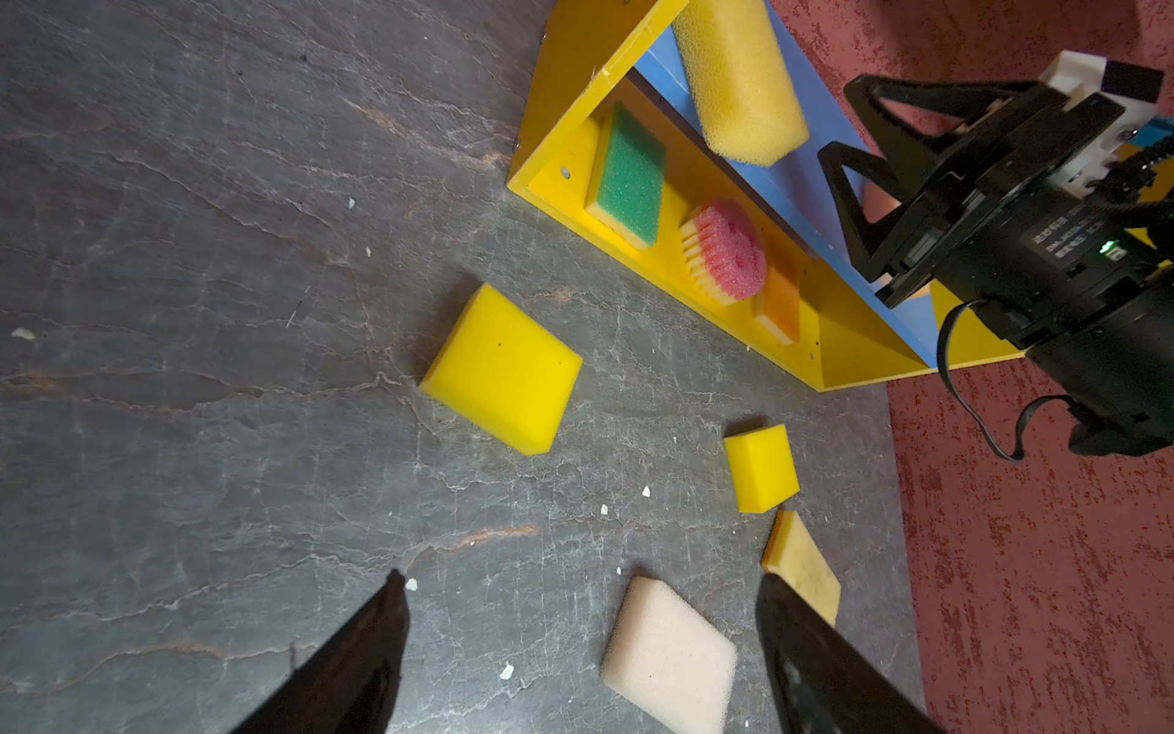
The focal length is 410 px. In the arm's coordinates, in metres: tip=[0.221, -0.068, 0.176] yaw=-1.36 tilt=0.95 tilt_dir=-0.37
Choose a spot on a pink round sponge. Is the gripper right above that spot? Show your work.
Pink round sponge: pixel (723, 254)
Going straight down, the gripper lands at: (386, 543)
Offset right in the picture ≈ 0.276 m
Offset up in the picture ≈ 0.237 m
Picture right, in the arm's axes = (cos(yaw), sin(yaw)) = (cos(-1.36), sin(-1.36)) = (0.209, -0.978)
Picture up, in the arm's axes = (-sin(yaw), cos(yaw)) = (0.978, 0.209)
Move = offset right × picture right + offset up × picture up = 0.276 × (0.209, -0.978) + 0.237 × (0.978, 0.209) = (0.289, -0.220) m
New position = tip + move = (0.221, -0.068) + (0.289, -0.220) = (0.510, -0.288) m
Length of the move = √(0.289² + (-0.220)²) = 0.363 m
Lined up (within 0.02 m)? 0.363 ≥ 0.02, so no
